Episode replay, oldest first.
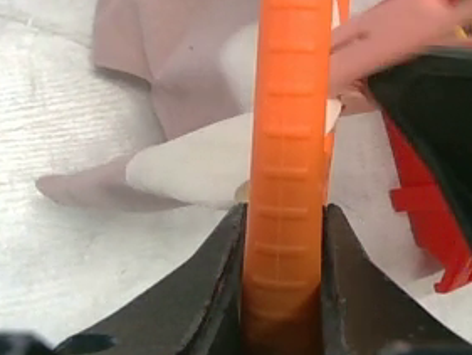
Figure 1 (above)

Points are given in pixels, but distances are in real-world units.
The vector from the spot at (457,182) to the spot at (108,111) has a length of 24 centimeters.
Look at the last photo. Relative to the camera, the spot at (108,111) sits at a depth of 35 centimeters.
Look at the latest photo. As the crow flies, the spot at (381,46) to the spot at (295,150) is 5 centimeters.
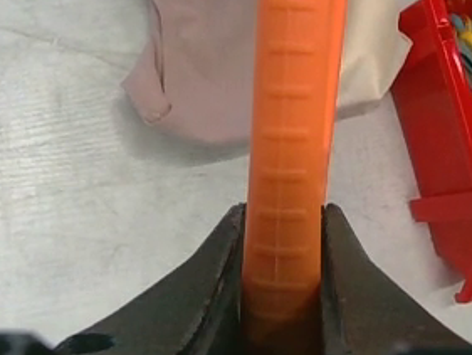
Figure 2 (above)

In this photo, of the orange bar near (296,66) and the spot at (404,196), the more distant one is the spot at (404,196).
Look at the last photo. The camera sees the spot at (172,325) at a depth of 8 centimeters.
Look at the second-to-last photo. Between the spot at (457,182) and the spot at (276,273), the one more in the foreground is the spot at (276,273).
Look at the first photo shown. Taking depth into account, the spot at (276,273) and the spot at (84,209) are 25 centimeters apart.
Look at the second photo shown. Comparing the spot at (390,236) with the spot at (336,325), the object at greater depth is the spot at (390,236).
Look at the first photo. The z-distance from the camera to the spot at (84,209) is 34 centimeters.
